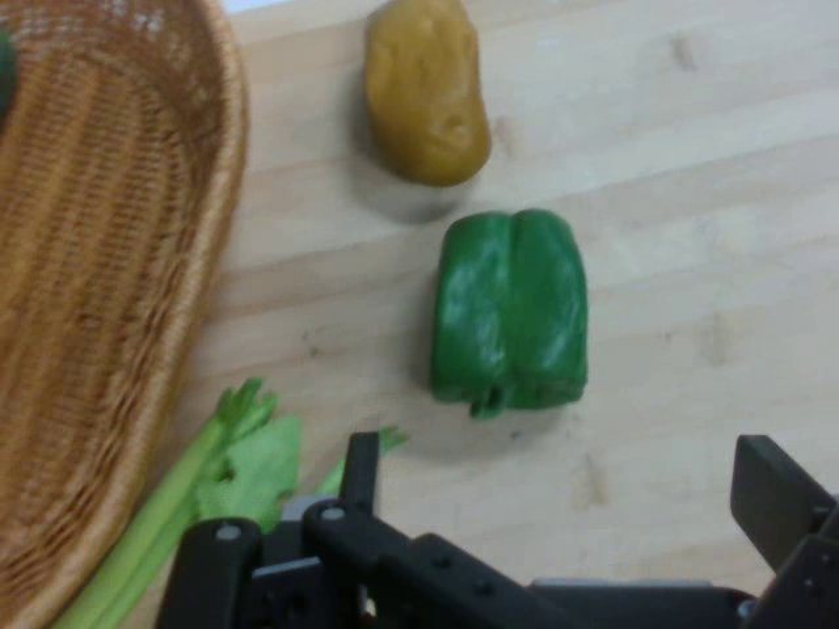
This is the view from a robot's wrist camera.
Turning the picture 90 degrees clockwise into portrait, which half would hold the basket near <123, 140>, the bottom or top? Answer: Top
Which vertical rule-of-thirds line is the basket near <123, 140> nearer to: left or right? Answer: Left
